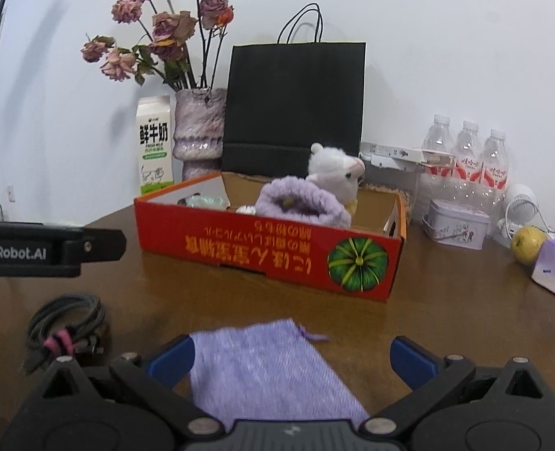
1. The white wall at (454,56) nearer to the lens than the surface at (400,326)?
no
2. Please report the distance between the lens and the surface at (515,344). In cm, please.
I'd say 21.0 cm.
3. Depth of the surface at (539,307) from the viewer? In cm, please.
Close to 27.0 cm.
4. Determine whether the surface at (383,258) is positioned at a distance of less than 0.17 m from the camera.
no
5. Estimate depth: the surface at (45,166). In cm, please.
Somewhere near 94.4 cm.
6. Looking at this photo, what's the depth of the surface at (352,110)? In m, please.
Maybe 0.472 m.
